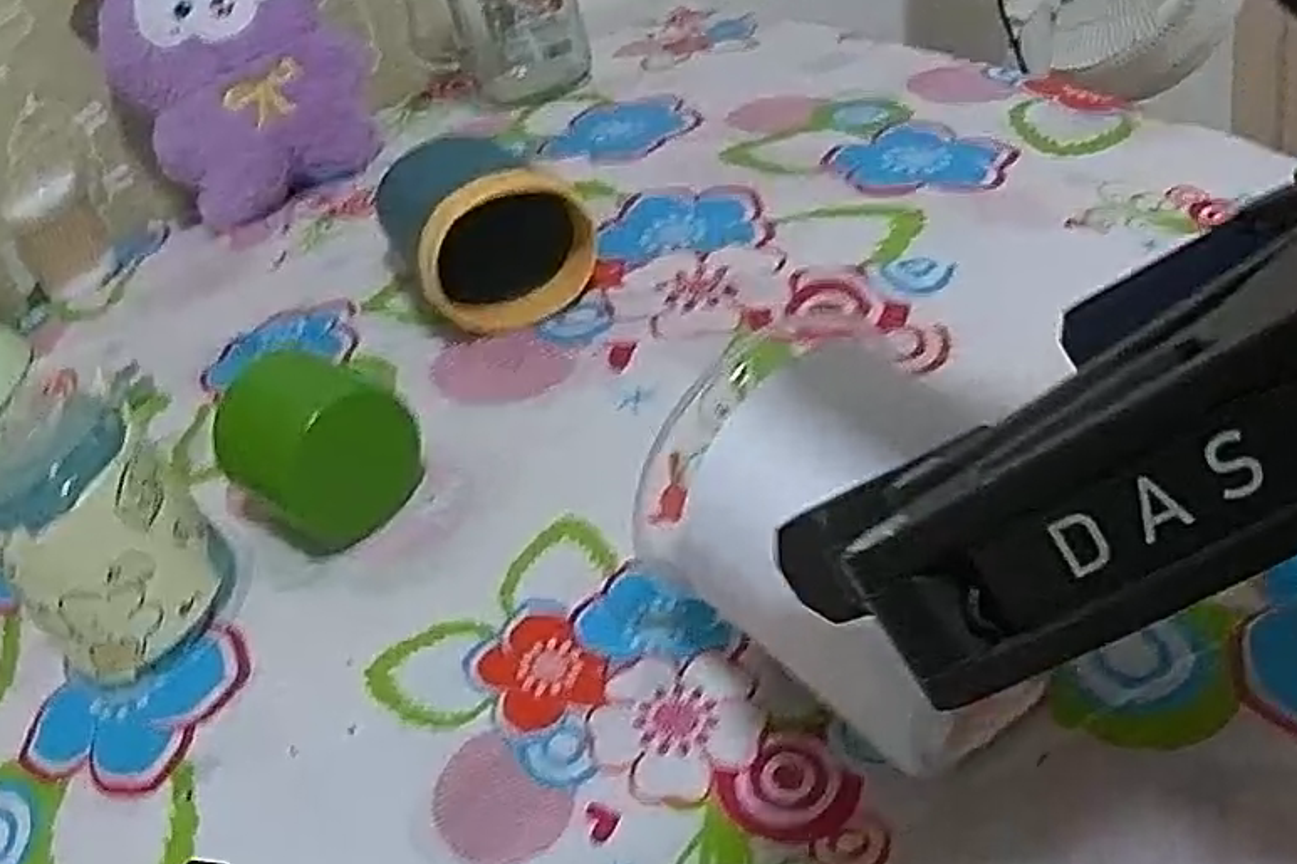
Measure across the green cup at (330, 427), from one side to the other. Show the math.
Physical size ≈ 4.8 cm
Edge pixels: (263, 502), (375, 379)
Size in pixels = √((375 − 263)² + (502 − 379)²) = 166 px
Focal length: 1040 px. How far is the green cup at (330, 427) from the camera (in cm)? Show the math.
Distance = focal length × physical size ÷ size in pixels = 1040 × 4.8 ÷ 166 = 30.1 cm
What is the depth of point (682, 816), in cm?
21.8
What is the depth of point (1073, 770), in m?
0.204
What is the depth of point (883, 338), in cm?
32.4
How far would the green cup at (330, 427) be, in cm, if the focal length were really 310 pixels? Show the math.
Distance = focal length × physical size ÷ size in pixels = 310 × 4.8 ÷ 166 = 9.0 cm
